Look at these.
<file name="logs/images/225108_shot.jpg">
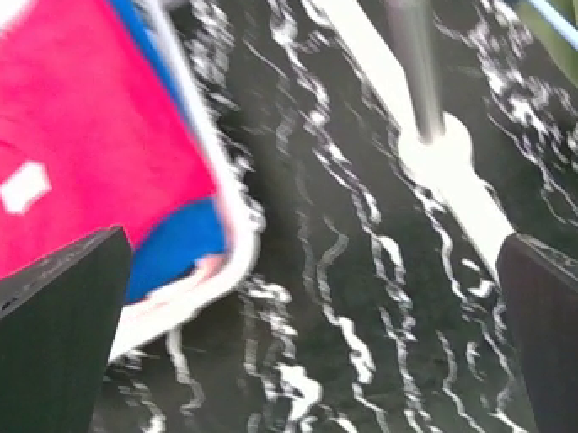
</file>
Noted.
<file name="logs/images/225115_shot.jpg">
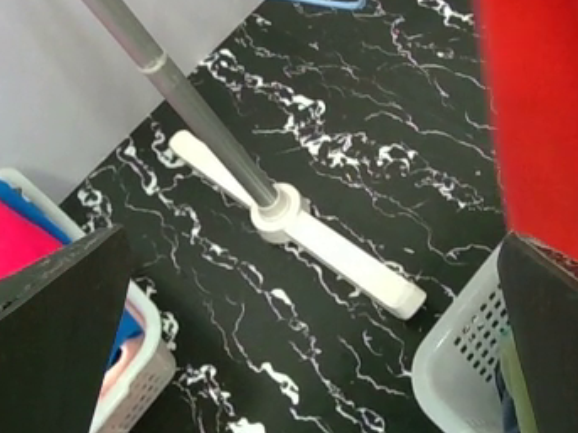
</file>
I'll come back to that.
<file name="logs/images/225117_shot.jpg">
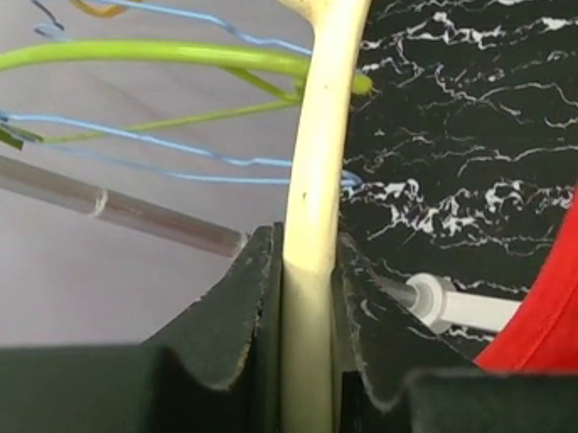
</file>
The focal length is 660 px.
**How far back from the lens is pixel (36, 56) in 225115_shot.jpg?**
about 0.72 meters

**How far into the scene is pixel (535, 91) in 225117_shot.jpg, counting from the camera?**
about 0.65 meters

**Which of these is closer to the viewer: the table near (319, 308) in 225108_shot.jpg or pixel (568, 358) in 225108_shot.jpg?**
pixel (568, 358) in 225108_shot.jpg

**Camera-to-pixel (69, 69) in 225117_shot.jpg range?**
about 0.70 meters

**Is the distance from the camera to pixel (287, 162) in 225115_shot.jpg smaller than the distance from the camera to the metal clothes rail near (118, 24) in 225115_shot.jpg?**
no

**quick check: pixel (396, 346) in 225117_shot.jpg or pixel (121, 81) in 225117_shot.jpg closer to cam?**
pixel (396, 346) in 225117_shot.jpg

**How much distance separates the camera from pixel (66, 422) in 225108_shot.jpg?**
about 0.12 meters

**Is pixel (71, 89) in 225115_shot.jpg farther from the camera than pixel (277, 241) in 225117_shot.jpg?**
yes

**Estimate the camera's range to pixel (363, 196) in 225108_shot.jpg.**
about 0.56 meters

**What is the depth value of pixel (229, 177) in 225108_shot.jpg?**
about 0.48 meters

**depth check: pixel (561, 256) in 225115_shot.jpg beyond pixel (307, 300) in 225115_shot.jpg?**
no

